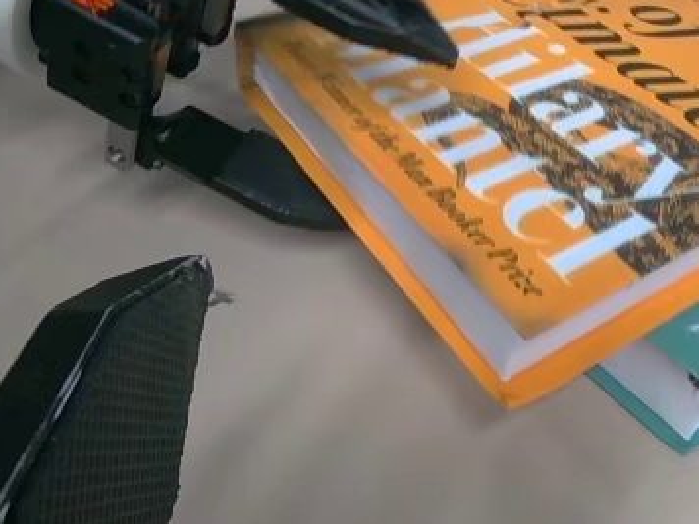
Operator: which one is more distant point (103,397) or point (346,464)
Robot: point (346,464)
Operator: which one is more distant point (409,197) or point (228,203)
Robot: point (228,203)
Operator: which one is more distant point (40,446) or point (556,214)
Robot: point (556,214)
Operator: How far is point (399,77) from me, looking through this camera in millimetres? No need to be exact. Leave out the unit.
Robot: 252
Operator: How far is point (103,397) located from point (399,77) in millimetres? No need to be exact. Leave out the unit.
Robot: 198
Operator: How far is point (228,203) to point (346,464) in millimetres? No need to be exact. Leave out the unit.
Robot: 112
